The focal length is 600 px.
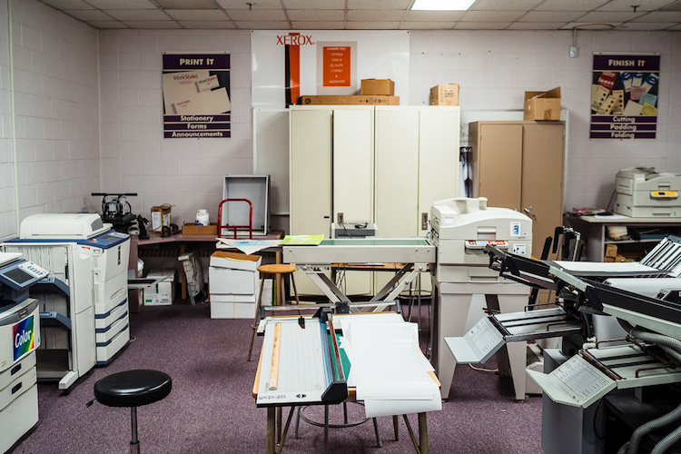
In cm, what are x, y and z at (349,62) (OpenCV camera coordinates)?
(9, -174, 631)

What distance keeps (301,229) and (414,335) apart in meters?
3.43

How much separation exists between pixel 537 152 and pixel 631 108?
1.42 m

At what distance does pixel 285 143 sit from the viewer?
624cm

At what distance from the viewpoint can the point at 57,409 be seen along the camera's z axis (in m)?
3.69

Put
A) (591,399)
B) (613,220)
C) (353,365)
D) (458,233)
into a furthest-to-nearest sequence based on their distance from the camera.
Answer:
(613,220) → (458,233) → (353,365) → (591,399)

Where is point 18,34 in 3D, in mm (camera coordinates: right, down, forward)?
(-2566, -1538, 4766)

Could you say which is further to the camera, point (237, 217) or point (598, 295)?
point (237, 217)

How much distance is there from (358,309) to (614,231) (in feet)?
11.1

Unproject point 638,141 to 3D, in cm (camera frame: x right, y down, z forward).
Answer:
(320, -92, 642)

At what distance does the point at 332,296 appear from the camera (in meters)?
3.93

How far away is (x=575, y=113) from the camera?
6363 mm

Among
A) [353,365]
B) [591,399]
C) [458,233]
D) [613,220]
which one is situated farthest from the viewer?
[613,220]

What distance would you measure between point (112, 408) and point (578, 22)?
5.41 m

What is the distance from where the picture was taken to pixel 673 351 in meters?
1.94

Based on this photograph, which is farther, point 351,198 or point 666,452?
point 351,198

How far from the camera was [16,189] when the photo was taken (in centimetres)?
470

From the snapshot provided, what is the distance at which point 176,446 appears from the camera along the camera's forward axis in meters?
3.25

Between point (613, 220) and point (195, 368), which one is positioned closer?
point (195, 368)

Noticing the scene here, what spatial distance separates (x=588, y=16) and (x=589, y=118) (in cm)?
111

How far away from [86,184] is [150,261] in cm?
106

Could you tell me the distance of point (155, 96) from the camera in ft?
20.9

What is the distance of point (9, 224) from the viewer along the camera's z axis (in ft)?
15.1
